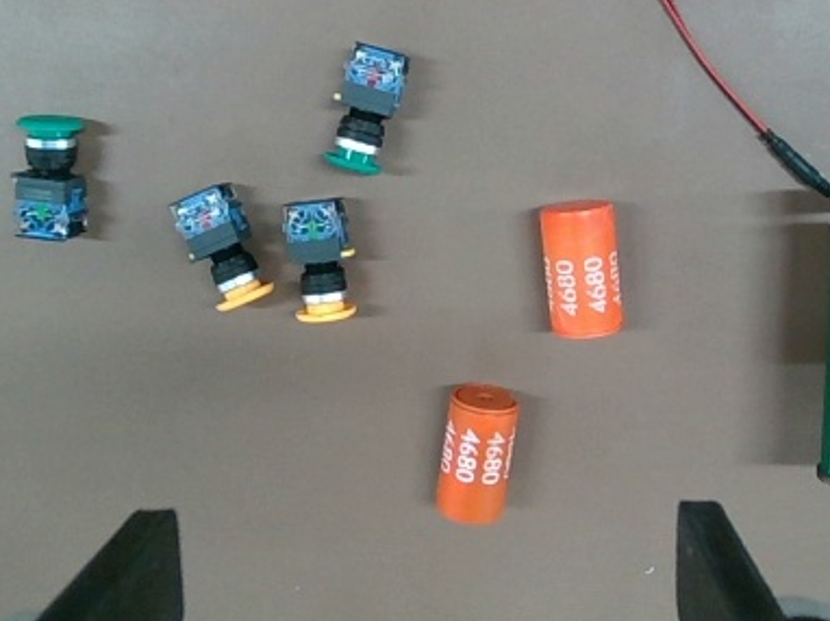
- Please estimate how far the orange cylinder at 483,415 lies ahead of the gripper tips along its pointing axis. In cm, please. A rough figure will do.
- 36 cm.
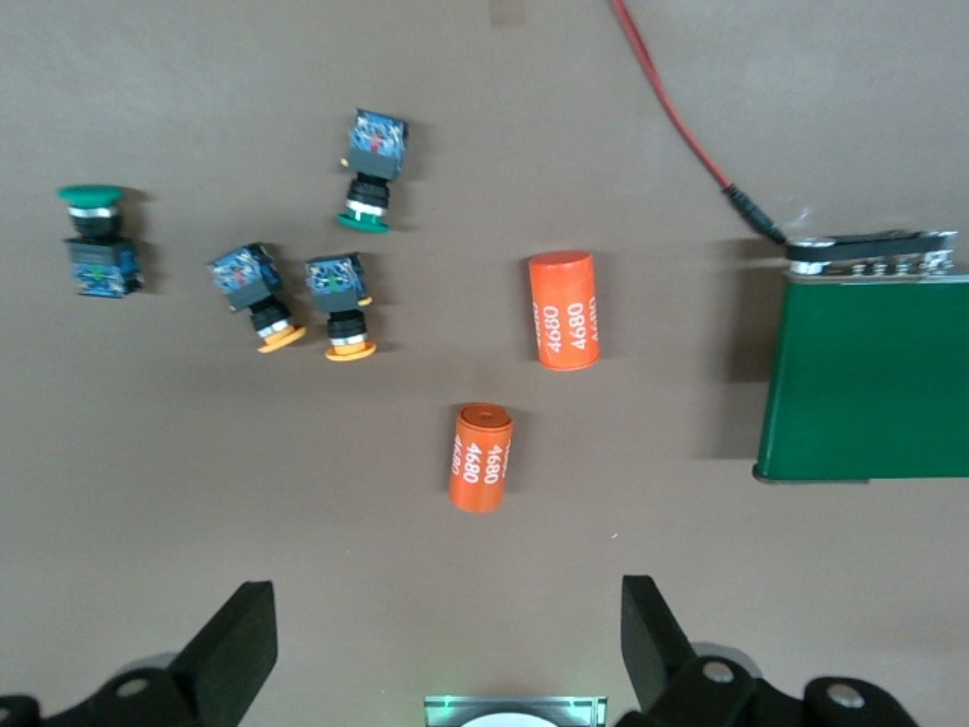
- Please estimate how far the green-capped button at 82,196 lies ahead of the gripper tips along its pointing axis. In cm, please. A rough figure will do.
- 26 cm.
